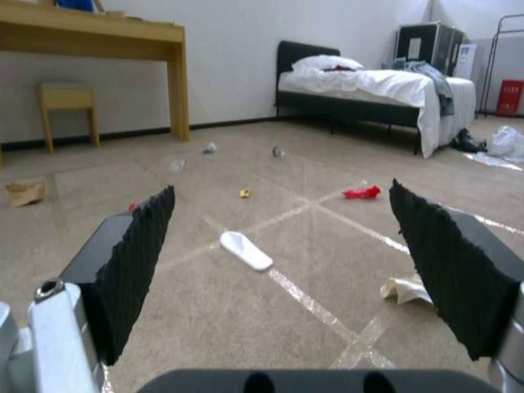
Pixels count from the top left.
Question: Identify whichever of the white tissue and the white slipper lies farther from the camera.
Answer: white slipper

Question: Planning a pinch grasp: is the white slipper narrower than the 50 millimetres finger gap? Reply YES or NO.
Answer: NO

